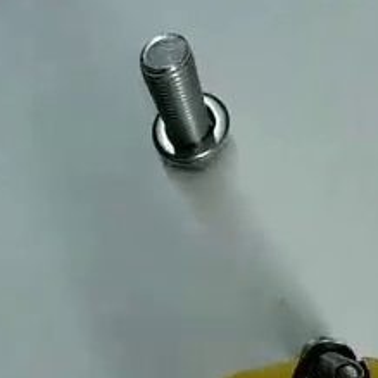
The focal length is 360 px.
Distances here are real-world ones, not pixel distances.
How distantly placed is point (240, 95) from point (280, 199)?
62 mm

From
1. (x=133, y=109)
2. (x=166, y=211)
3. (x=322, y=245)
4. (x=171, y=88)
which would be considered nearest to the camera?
(x=171, y=88)

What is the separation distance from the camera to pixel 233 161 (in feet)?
0.572

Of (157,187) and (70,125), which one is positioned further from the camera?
(70,125)

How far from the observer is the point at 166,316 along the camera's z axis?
15.4 cm

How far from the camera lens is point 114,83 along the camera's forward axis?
21.0cm

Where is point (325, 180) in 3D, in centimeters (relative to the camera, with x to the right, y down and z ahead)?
(6.3, -0.4, 16.1)

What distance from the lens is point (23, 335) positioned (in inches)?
6.57

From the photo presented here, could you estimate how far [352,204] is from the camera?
0.505 ft

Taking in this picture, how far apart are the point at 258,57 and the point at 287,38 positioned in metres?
0.023

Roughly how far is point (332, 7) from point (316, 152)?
11.1cm

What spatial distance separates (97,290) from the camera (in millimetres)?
166

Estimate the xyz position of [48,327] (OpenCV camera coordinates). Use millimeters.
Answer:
(-75, 65, 165)

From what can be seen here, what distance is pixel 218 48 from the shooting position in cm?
20.4

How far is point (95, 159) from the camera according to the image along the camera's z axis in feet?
0.631

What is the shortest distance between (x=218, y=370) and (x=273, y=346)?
26 millimetres

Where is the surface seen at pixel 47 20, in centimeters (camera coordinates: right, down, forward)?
(-12.4, -13.0, 25.6)

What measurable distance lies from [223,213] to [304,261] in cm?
4.3

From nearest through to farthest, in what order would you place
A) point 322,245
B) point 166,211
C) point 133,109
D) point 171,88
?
1. point 171,88
2. point 322,245
3. point 166,211
4. point 133,109

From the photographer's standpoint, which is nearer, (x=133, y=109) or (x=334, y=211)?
(x=334, y=211)

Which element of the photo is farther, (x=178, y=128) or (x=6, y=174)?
(x=6, y=174)

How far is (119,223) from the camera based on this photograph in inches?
6.91

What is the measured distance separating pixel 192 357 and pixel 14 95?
20.1 cm
